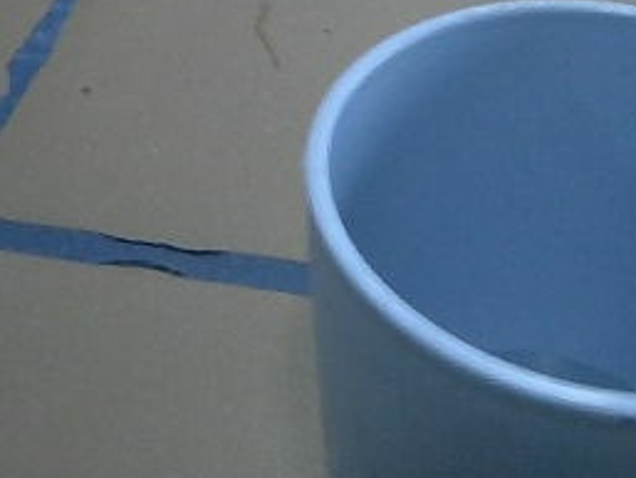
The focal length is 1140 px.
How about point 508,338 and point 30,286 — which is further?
point 30,286

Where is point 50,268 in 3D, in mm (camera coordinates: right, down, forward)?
(-62, 7, 275)

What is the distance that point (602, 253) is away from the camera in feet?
0.646

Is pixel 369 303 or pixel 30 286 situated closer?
pixel 369 303

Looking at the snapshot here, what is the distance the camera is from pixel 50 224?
0.939ft

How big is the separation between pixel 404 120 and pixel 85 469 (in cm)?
10.7

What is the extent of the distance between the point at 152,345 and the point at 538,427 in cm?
14.7

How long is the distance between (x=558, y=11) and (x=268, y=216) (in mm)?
131

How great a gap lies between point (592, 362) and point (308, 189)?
0.300 feet

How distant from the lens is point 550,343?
0.212 m

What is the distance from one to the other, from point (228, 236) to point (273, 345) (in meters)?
0.036

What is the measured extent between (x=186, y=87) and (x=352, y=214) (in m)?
0.164

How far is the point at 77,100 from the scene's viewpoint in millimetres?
320

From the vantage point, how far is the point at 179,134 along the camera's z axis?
1.017 feet

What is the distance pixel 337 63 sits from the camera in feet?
1.096

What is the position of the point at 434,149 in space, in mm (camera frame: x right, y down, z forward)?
(19, -14, 181)

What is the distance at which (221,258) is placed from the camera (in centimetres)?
27.7

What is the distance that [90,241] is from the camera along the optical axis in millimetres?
281

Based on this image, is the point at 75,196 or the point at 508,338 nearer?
the point at 508,338

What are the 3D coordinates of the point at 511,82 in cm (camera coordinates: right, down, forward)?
(3.0, -2.5, 17.8)

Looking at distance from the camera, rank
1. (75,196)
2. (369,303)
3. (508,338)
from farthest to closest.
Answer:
(75,196), (508,338), (369,303)

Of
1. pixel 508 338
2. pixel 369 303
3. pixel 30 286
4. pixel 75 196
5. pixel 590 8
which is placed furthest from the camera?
pixel 75 196

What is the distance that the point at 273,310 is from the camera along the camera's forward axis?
10.47 inches
